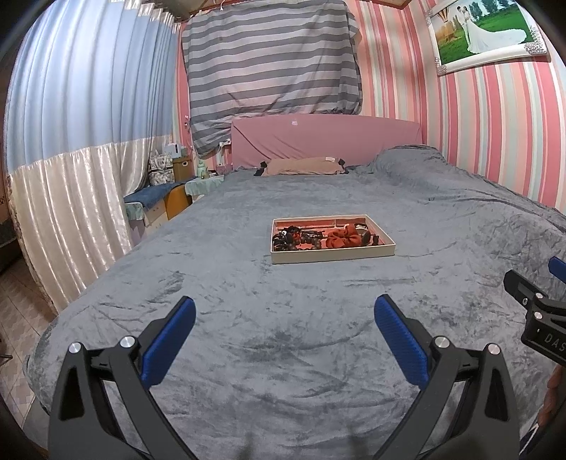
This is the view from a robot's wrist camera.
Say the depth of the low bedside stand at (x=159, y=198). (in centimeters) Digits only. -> 175.3
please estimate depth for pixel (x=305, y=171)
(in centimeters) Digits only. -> 178.1
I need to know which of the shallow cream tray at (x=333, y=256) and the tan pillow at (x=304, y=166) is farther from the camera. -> tan pillow
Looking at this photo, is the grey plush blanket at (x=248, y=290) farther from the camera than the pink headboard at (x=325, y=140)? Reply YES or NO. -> NO
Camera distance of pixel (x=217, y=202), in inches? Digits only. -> 42.8
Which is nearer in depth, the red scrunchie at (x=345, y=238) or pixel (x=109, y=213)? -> red scrunchie at (x=345, y=238)
